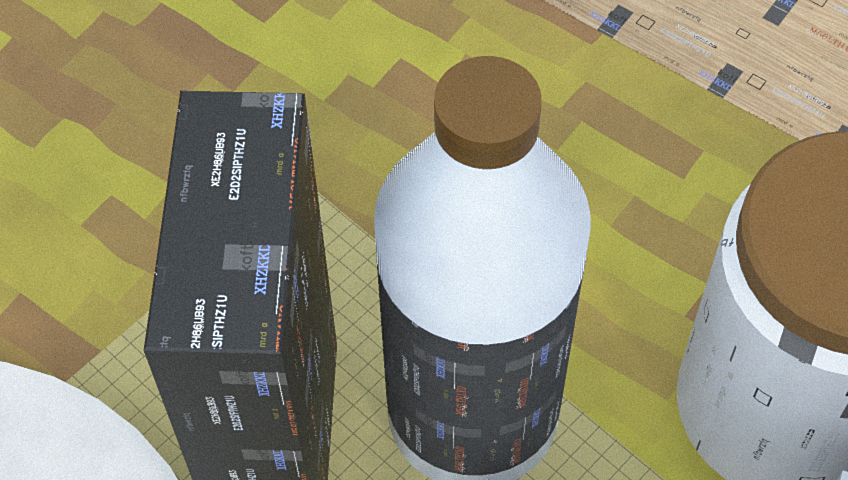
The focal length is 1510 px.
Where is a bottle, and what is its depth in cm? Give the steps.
Position in the image: (479, 279)
Opposite edges: (377, 268), (583, 268)
Size in the image = 583 - 377 = 206 px
True size ≈ 6.5 cm
Distance = focal length · true size / size in the image = 1510 · 6.5 / 206 = 47.6 cm
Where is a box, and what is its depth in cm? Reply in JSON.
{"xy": [244, 292], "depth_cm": 43.0}
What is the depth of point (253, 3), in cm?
70.9
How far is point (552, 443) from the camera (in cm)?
59.4
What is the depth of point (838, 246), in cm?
48.1
